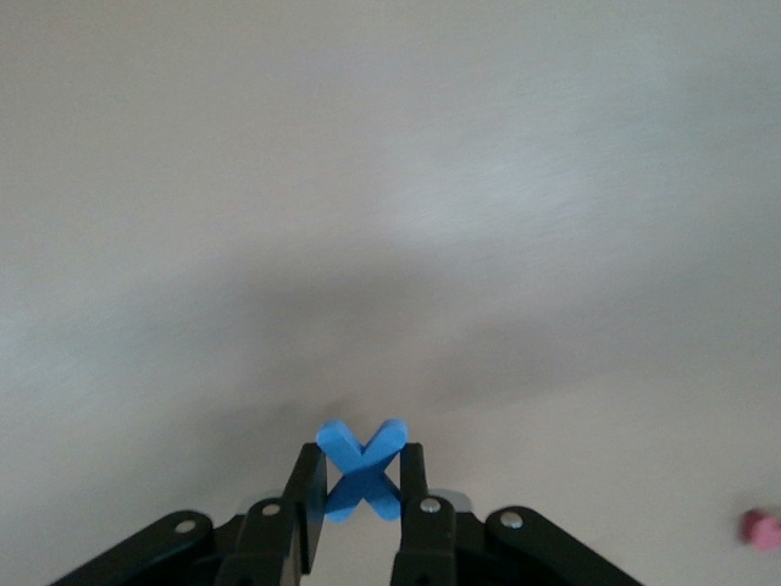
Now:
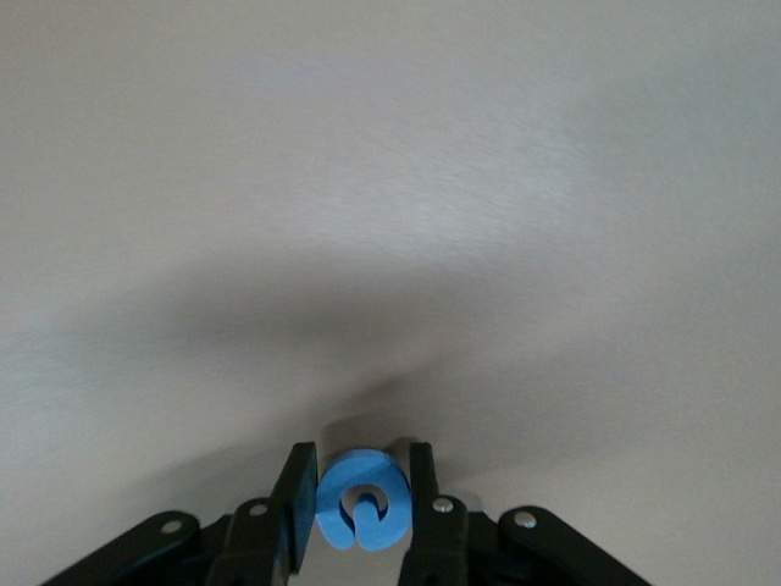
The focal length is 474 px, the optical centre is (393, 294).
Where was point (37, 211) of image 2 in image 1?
[691, 68]
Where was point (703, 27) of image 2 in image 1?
out of view
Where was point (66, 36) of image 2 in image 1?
out of view
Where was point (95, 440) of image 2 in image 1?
[712, 247]
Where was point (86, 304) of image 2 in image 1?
[718, 141]
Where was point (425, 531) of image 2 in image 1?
on the gripper
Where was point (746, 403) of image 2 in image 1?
out of view
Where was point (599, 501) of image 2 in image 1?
out of view
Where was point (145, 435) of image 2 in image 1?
[750, 244]
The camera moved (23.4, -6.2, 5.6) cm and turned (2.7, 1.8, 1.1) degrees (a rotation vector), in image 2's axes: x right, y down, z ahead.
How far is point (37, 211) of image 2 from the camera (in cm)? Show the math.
Same point in image 1: (691, 68)
Lens distortion: small
Corrected for the turn = (691, 68) rotated by (-2.7, -1.8, -1.1) degrees = (661, 93)
Disparity in x = 661 - 37 = 624 px
Pixels from centre = 661 - 393 = 268 px
Depth = (focal length × move right - pixels from centre × move ahead) / disparity = (474 × 23.4 - 268 × 5.6) / 624 = (11091.6 - 1500.8) / 624 = 9590.8 / 624 = 15.4 cm
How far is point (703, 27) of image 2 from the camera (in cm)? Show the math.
Same point in image 1: out of view, so can't triangulate
Estimated depth ≈ 15.1 cm
